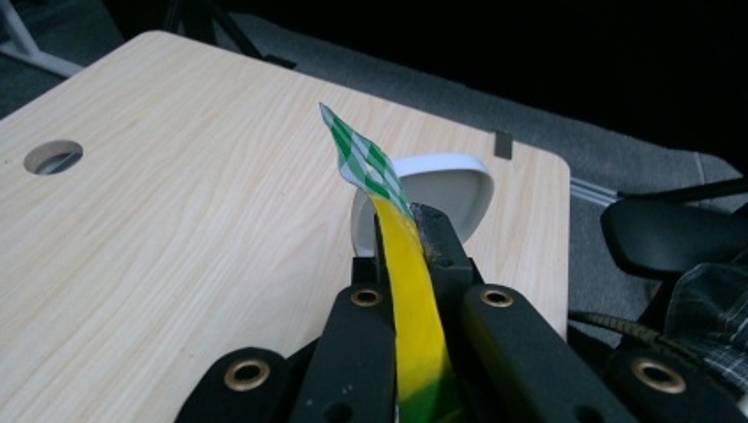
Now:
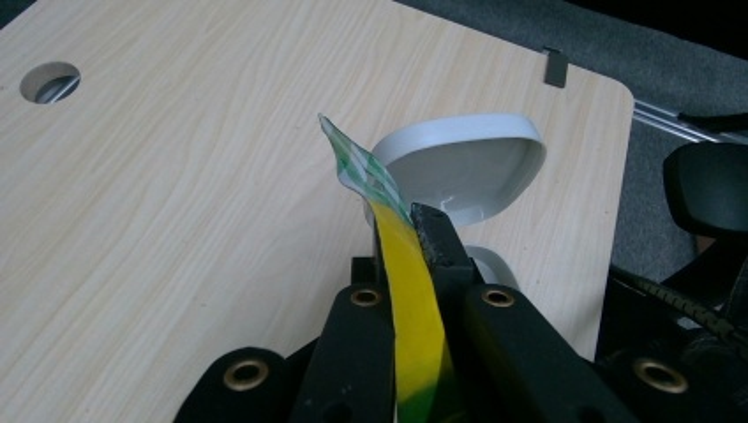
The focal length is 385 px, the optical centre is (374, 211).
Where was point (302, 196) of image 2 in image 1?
[288, 252]
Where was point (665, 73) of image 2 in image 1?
[600, 158]
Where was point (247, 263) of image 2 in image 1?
[236, 314]
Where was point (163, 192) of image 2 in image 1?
[155, 251]
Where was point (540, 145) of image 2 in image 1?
[489, 181]
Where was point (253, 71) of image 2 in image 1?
[243, 147]
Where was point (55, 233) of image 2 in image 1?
[44, 291]
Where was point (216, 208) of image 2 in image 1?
[206, 265]
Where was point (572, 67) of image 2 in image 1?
[516, 143]
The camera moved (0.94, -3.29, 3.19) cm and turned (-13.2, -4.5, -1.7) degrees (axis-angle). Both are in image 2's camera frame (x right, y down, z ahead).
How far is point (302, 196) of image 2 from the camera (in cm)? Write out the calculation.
In image 1: (288, 252)
Lens distortion: small
Without the rotation = (288, 252) rotated by (13.2, 4.5, 1.7) degrees = (319, 161)
Shift in y = 161 − 196 = -35 px
Pixels from centre = 161 − 211 = -50 px
Depth = (focal length × move down − pixels from centre × move ahead) / shift = (385 × (-3.29) − (-50) × 3.19) / (-35) = (-1266.65 − (-159.5)) / (-35) = -1107.15 / (-35) = 31.6 cm
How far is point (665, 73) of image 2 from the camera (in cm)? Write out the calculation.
In image 1: (600, 158)
Lens distortion: small
Without the rotation = (600, 158) rotated by (13.2, 4.5, 1.7) degrees = (662, 65)
Shift in y = 65 − 73 = -8 px, too small to triangulate
Depth by eye ≈ 132.2 cm
